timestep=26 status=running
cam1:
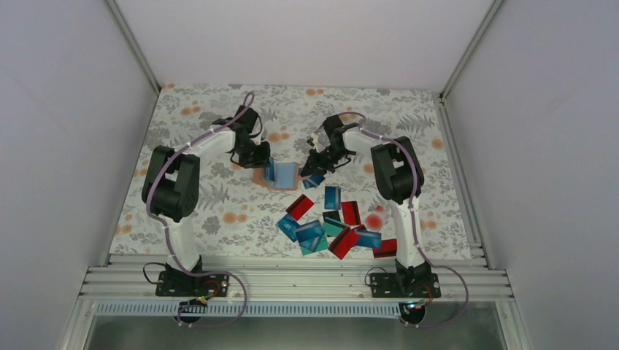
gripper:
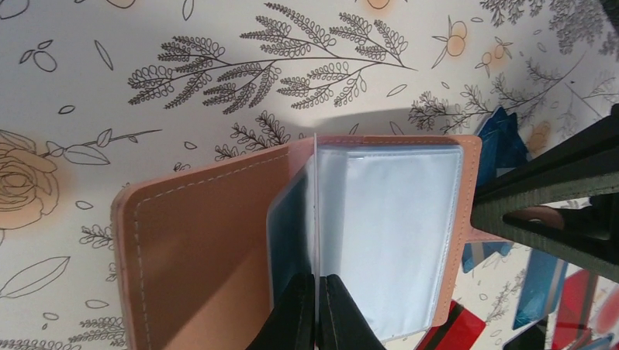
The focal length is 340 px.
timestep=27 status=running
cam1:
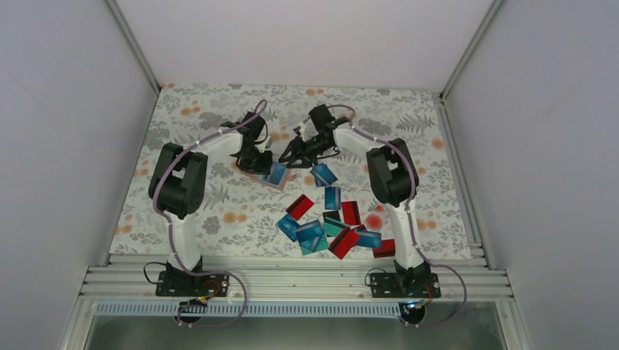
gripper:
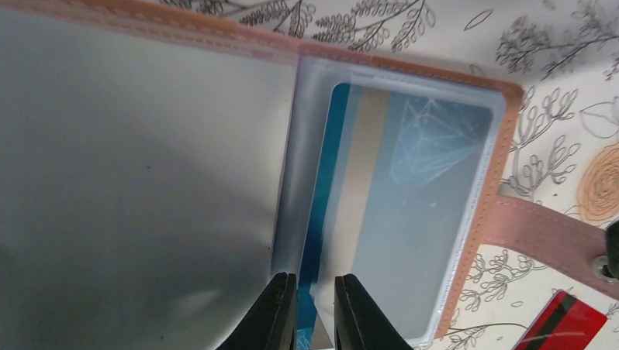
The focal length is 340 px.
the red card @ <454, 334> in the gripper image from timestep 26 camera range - 0.219 m.
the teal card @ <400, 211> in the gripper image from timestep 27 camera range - 0.105 m.
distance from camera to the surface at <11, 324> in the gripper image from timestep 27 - 0.086 m.
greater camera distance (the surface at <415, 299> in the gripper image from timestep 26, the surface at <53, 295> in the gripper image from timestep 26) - The surface at <415, 299> in the gripper image from timestep 26.
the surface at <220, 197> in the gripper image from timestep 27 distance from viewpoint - 0.090 m.
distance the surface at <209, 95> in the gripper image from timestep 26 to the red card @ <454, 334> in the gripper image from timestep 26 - 0.212 m.
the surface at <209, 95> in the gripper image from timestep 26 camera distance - 0.112 m.
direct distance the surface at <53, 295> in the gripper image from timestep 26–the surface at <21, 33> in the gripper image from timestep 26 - 0.080 m.
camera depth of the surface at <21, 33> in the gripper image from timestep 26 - 0.088 m.
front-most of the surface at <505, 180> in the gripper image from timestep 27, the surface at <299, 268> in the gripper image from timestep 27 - The surface at <299, 268> in the gripper image from timestep 27.
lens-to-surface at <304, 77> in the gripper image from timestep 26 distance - 0.125 m.
